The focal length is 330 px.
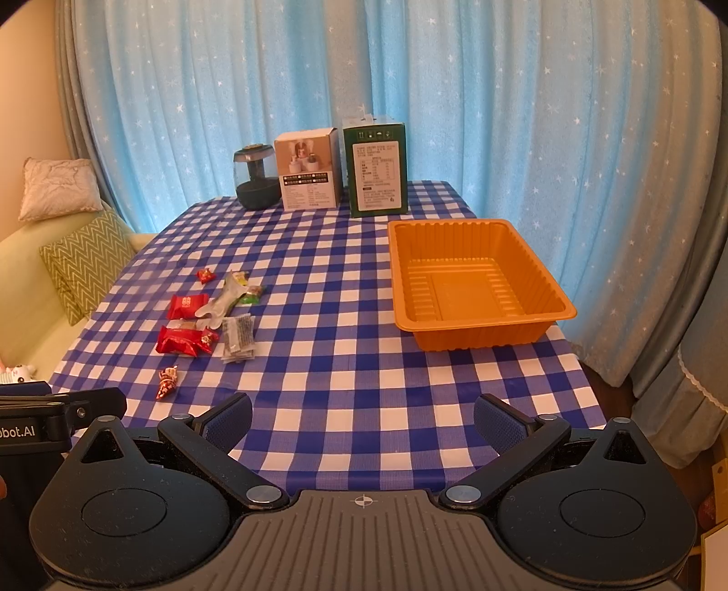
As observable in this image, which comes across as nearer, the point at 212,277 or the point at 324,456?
the point at 324,456

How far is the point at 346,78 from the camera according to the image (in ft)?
2.498

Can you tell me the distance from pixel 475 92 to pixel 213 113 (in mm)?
885

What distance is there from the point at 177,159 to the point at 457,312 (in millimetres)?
1243

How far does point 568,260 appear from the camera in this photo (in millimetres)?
989

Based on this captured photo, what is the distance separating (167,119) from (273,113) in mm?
479

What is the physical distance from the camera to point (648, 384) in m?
0.993

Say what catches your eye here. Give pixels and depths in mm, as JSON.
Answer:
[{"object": "orange tray", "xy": [473, 237], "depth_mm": 555}]

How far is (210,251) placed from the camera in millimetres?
669

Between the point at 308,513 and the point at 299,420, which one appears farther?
the point at 299,420

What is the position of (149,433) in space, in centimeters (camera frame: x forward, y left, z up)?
(7.5, 5.8, -3.2)

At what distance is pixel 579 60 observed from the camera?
579mm

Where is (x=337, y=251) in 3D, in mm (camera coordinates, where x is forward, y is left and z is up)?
(623, 47, 118)

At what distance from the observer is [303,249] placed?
635mm

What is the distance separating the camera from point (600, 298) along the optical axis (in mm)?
1092

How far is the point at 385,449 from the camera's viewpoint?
310 millimetres

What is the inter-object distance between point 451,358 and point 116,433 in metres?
0.373

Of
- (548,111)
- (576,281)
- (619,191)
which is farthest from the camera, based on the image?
(576,281)
